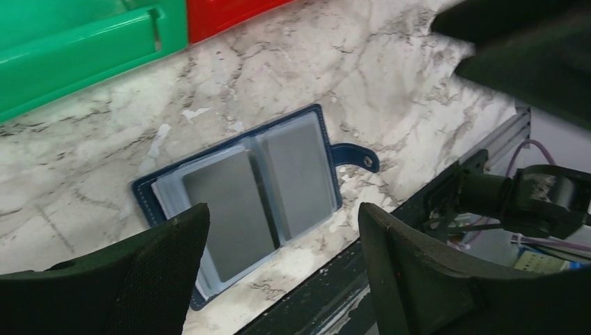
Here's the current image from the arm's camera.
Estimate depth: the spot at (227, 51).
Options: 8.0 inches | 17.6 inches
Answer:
8.0 inches
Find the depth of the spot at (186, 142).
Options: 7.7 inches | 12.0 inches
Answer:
7.7 inches
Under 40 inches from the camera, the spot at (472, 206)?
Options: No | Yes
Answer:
Yes
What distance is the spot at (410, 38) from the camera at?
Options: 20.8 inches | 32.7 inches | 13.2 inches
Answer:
13.2 inches
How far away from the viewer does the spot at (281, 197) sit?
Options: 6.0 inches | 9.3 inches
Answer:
9.3 inches
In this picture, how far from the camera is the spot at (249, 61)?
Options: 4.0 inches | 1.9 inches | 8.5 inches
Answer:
8.5 inches
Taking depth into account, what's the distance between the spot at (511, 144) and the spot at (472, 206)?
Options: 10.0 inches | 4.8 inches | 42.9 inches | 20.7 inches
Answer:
10.0 inches
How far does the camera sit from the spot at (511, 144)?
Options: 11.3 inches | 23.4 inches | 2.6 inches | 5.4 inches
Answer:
23.4 inches
